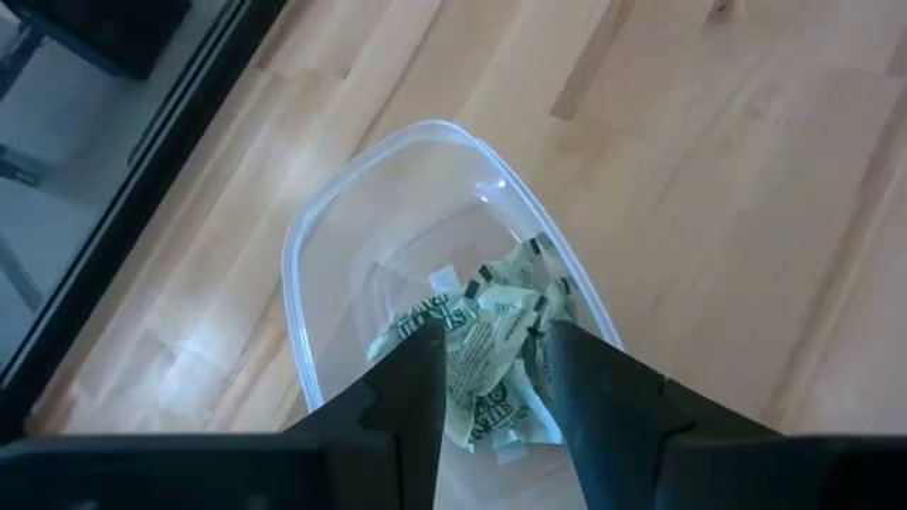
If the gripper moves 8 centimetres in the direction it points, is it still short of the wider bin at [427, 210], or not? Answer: Yes
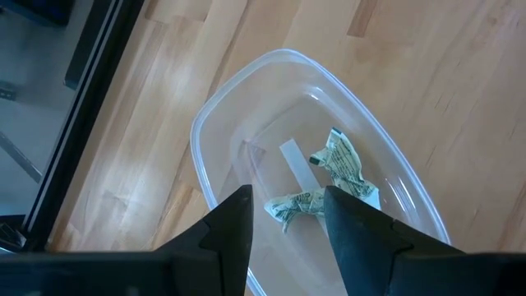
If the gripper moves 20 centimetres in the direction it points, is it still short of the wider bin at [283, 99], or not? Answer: No
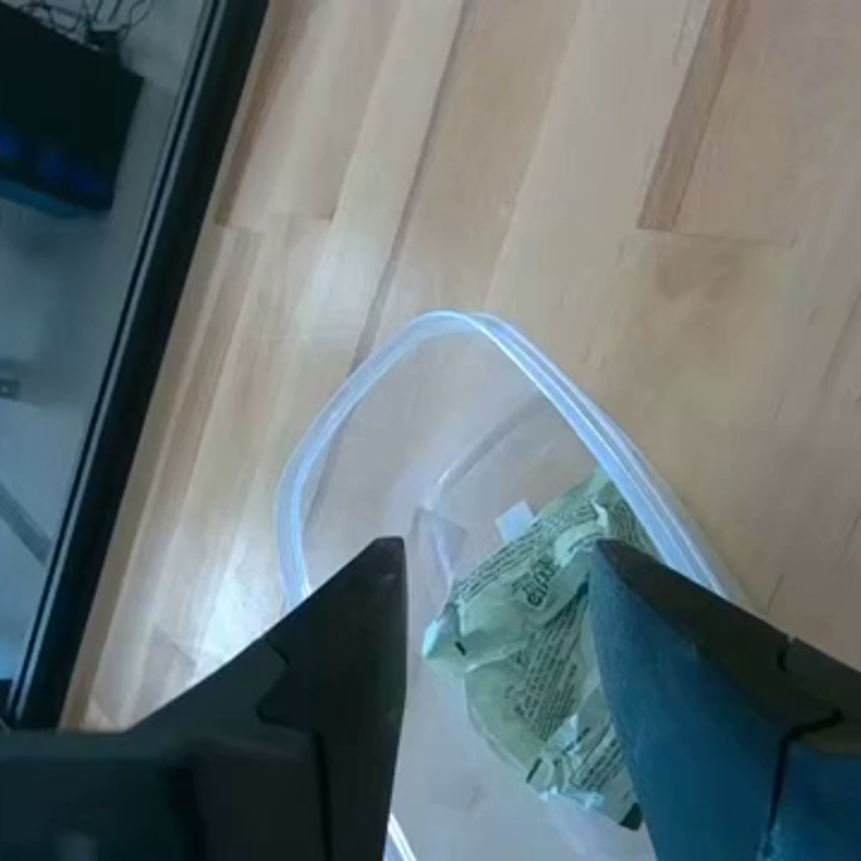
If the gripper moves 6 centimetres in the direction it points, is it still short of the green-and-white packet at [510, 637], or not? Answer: No
